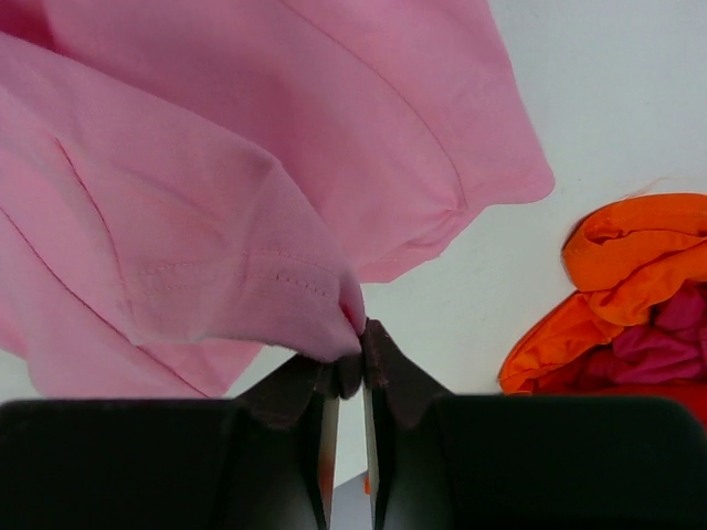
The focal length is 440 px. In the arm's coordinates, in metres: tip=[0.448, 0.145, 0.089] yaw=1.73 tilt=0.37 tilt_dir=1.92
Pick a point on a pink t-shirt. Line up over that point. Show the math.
Pink t-shirt: at (221, 166)
Where the gripper would land: (292, 200)
Offset right in the image: about -0.027 m
Offset up in the image: about 0.029 m
Image right, in the arm's axes = (cos(yaw), sin(yaw)) = (cos(1.73), sin(1.73)) = (-0.159, 0.987)
Image up, in the arm's axes = (-sin(yaw), cos(yaw)) = (-0.987, -0.159)
Move = offset right * image right + offset up * image up = -0.027 * (-0.159, 0.987) + 0.029 * (-0.987, -0.159) = (-0.024, -0.031) m
Target = tip + move = (0.448, 0.145) + (-0.024, -0.031) = (0.424, 0.114) m
Distance to move = sqrt((-0.024)^2 + (-0.031)^2) = 0.039 m
Lined up already (within 0.02 m)? 0.039 >= 0.02, so no
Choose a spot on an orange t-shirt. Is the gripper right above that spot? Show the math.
Orange t-shirt: at (624, 260)
Where the gripper would land: (292, 200)
Offset right in the image: about 0.253 m
Offset up in the image: about -0.122 m
Image right, in the arm's axes = (cos(yaw), sin(yaw)) = (cos(1.73), sin(1.73)) = (-0.159, 0.987)
Image up, in the arm's axes = (-sin(yaw), cos(yaw)) = (-0.987, -0.159)
Move = offset right * image right + offset up * image up = 0.253 * (-0.159, 0.987) + (-0.122) * (-0.987, -0.159) = (0.080, 0.269) m
Target = tip + move = (0.448, 0.145) + (0.080, 0.269) = (0.528, 0.414) m
Distance to move = sqrt(0.080^2 + 0.269^2) = 0.281 m
Lined up (within 0.02 m)? 0.281 >= 0.02, so no
